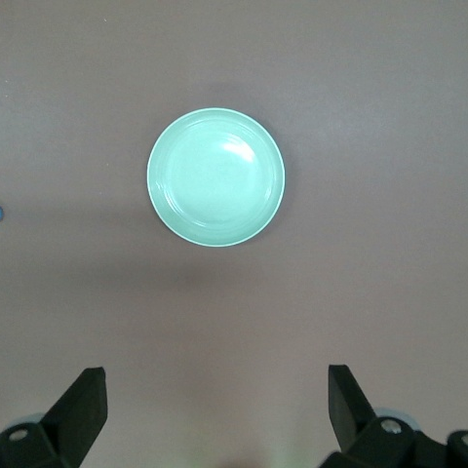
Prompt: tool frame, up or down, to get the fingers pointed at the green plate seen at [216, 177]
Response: Move up.

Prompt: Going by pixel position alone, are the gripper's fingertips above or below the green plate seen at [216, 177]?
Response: The gripper's fingertips appear below the green plate seen at [216, 177] in the 2D image.

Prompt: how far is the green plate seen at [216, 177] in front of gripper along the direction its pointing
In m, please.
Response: That'd be 0.413 meters.

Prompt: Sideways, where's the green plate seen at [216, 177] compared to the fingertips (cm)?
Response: That's 2.3 centimeters left.

